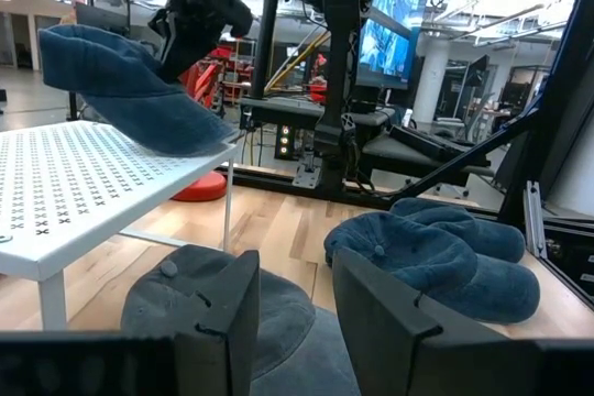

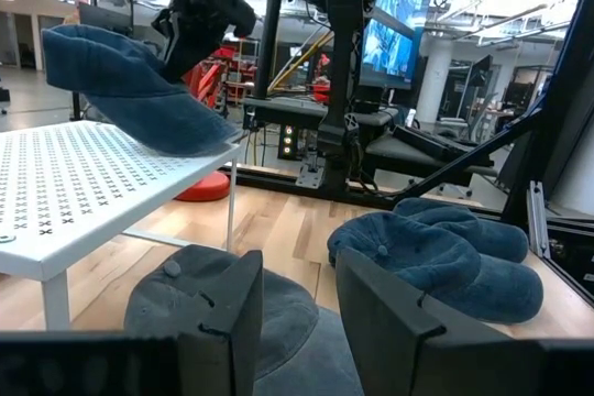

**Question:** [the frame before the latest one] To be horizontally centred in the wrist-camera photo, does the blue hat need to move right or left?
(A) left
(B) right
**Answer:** A

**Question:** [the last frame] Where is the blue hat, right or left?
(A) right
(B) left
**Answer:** A

